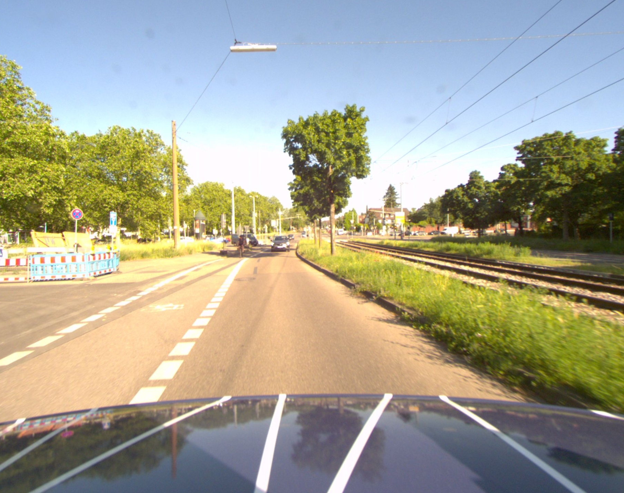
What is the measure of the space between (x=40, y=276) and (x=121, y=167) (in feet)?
83.3

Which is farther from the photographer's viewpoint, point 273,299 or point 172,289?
point 172,289

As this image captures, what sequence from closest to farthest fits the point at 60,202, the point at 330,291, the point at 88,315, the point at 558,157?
the point at 88,315, the point at 330,291, the point at 60,202, the point at 558,157

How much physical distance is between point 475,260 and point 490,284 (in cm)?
908

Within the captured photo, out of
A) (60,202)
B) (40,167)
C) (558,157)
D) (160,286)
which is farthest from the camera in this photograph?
(558,157)

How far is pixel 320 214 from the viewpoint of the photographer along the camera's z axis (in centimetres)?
2860

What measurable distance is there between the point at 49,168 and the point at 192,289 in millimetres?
19747

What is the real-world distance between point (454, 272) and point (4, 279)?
66.4ft

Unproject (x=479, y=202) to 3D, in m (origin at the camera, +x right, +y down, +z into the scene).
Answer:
(26.99, -7.34, 53.90)

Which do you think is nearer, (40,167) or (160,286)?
(160,286)

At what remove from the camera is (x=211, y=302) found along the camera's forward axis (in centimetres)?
784

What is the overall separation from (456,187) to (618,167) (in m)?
26.1

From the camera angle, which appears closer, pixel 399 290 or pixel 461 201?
pixel 399 290

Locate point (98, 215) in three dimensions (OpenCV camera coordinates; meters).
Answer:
(-28.29, -4.01, 38.50)

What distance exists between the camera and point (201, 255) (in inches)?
996

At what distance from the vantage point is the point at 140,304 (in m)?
7.86

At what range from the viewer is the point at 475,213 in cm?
5652

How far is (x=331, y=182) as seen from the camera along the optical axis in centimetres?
1913

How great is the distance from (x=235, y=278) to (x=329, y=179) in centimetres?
962

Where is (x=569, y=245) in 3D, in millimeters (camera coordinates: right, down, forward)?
(22553, -190, 30117)

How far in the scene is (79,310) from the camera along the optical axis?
7.22 meters

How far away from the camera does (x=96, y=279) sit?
41.5 feet

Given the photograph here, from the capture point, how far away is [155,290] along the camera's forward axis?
378 inches
